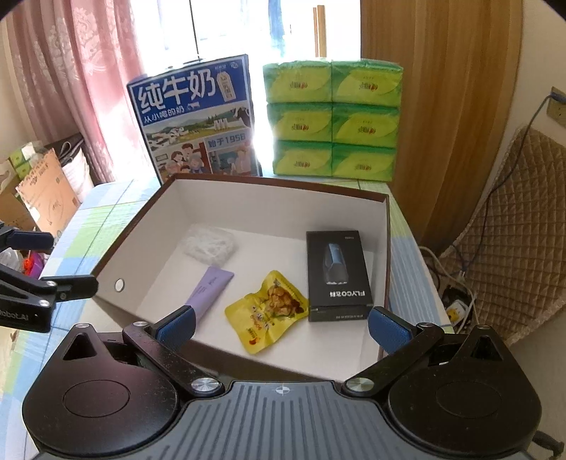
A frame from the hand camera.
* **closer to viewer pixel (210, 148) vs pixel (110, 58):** Pixel (210, 148).
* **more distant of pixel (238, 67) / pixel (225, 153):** Pixel (225, 153).
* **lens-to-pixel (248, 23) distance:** 132 cm.
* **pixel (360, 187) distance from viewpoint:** 54 cm.
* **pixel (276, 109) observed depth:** 48 cm.
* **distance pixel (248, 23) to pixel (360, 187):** 163 cm.
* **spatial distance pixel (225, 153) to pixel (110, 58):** 124 cm.
